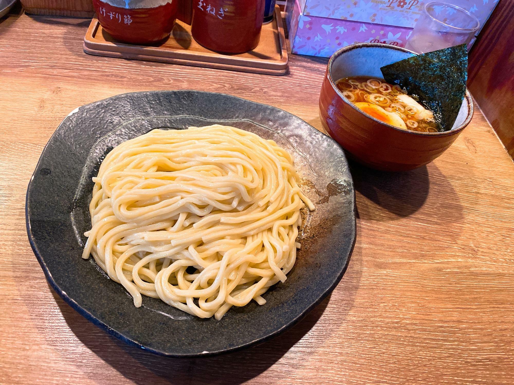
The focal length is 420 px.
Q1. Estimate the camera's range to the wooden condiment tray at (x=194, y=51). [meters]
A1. Approximately 0.517 m.

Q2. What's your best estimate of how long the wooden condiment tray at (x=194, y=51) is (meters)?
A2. 0.247 m.

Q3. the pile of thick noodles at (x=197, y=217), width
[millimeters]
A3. My estimate is 169 mm.

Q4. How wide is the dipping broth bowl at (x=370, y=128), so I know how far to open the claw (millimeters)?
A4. Probably around 122 mm.

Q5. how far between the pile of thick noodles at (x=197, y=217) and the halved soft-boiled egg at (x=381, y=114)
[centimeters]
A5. roughly 19.8 cm

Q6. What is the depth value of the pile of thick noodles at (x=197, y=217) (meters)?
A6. 0.332 m from the camera.

